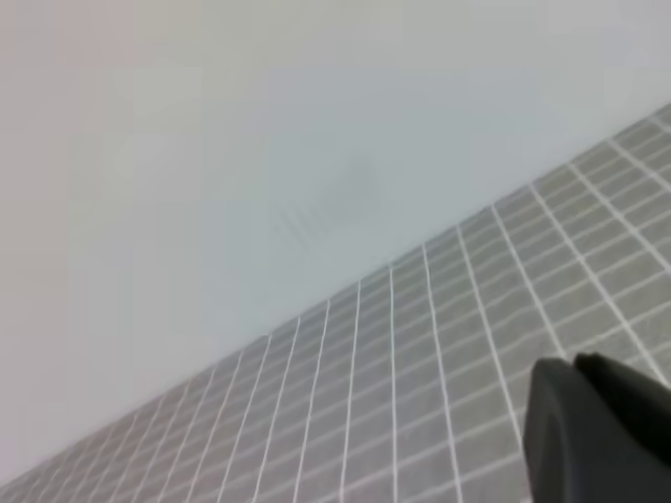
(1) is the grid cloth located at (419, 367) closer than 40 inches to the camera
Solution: yes
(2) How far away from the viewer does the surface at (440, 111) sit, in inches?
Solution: 27.1
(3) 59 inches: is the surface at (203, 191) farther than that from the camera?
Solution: no
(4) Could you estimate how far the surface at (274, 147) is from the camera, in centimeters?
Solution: 71.0
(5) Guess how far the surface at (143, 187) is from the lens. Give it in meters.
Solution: 0.736
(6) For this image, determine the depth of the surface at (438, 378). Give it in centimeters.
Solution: 52.7
